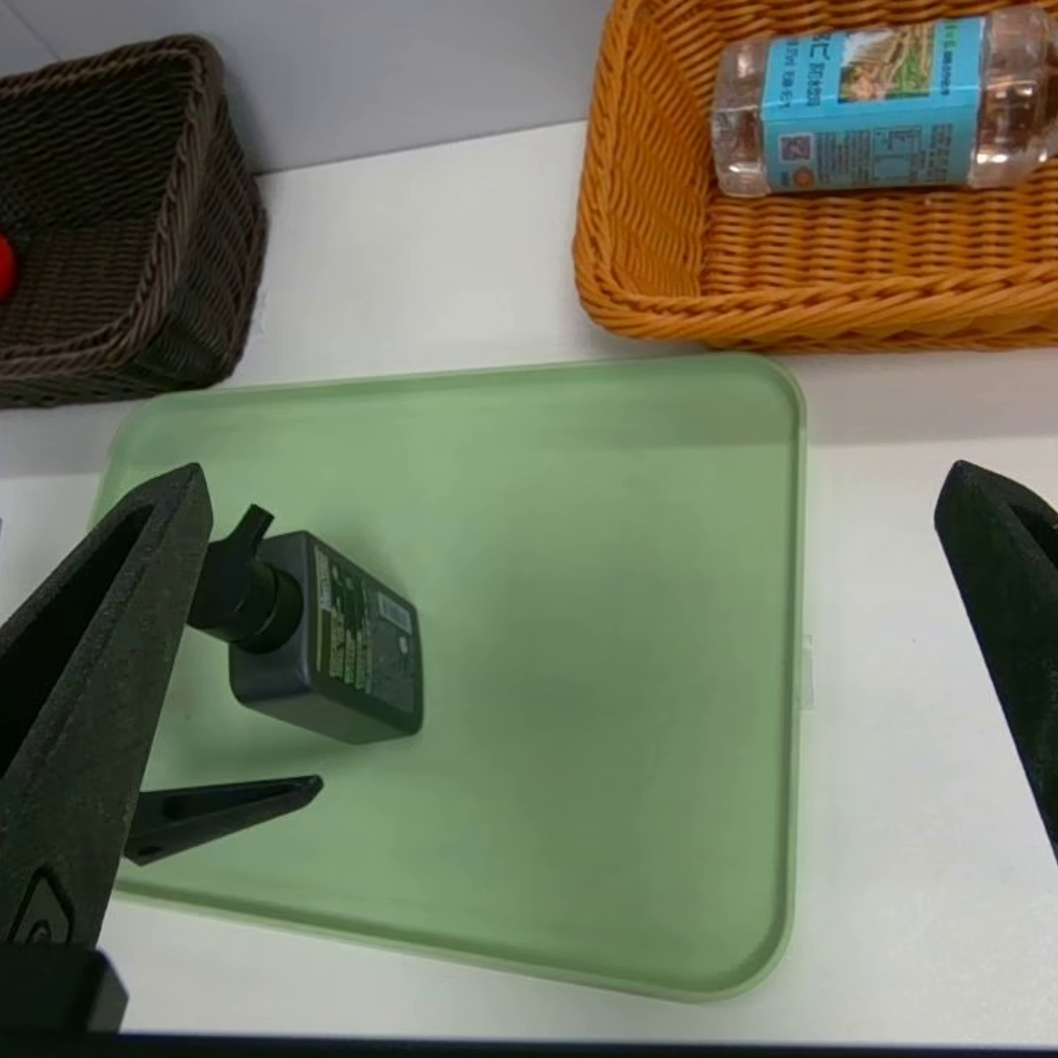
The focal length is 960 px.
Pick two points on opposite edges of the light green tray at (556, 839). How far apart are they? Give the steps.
Actual size ~ 27.3 cm
Opposite edges: (450, 375), (450, 955)
Apparent size = 955 - 375 = 580 px
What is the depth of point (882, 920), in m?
0.34
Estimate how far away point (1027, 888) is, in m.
0.33
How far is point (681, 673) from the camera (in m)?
0.40
